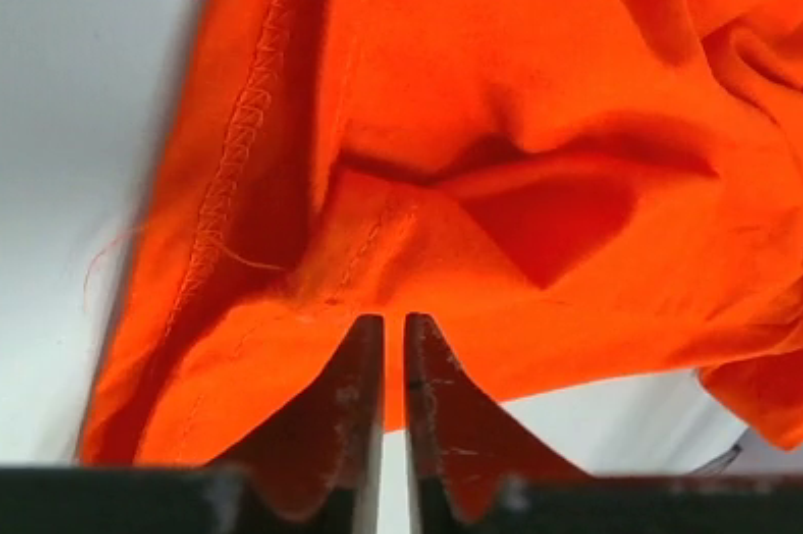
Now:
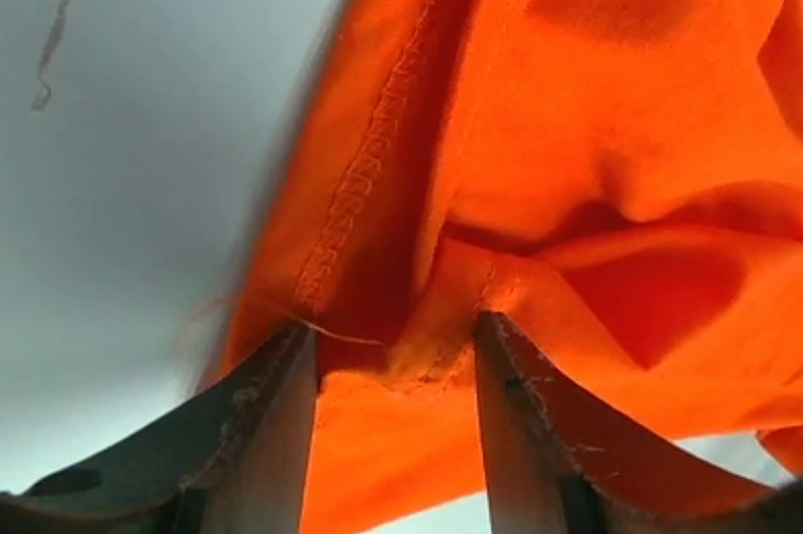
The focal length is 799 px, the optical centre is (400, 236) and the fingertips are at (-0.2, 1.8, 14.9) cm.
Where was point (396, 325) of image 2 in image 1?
[297, 251]
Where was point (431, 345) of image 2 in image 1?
[333, 269]
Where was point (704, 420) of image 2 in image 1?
[634, 358]
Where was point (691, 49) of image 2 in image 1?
out of view
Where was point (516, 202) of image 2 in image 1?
[411, 135]
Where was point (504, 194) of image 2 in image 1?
[396, 127]
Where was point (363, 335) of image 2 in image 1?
[267, 260]
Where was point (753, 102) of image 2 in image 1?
[621, 34]
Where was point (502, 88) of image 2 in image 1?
[380, 21]
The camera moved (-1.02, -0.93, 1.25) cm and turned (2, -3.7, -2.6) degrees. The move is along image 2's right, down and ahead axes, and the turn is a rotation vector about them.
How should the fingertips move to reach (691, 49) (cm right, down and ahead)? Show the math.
Match in image 1: out of view, so can't triangulate
Depth by eye ≈ 13.3 cm
Right of the camera = (x - centre x) · depth / focal length = (691 - 400) · 13.3 / 799 = 4.8 cm
Down from the camera = (y - centre y) · depth / focal length = (49 - 236) · 13.3 / 799 = -3.1 cm
From the fingertips = (right, down, depth) - fingertips = (4.8, -3.1, 13.3) - (-0.2, 1.8, 14.9) = (5.0, -4.9, -1.6) cm
Would closing now pinch that exact spot? no
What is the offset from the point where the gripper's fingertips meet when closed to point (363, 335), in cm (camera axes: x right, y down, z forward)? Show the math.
Match in image 1: (267, 260)
Lens distortion: small
With the camera's turn undone = (267, 260) rotated by (-2, 3.7, 2.6) degrees = (318, 283)
Shift in y = 283 - 335 = -52 px
Pixels from centre = 283 - 236 = 47 px
Depth = (focal length · move down - pixels from centre · move ahead) / shift = (799 · (-0.93) - 47 · 1.25) / (-52) = (-743.07 - 58.75) / (-52) = -801.82 / (-52) = 15.4 cm
Right of the camera = (x - centre x) · depth / focal length = (363 - 400) · 15.4 / 799 = -0.7 cm
Down from the camera = (y - centre y) · depth / focal length = (335 - 236) · 15.4 / 799 = 1.9 cm
From the fingertips = (right, down, depth) - fingertips = (-0.7, 1.9, 15.4) - (-0.2, 1.8, 14.9) = (-0.5, 0.1, 0.5) cm
Would closing now pinch that exact spot? yes
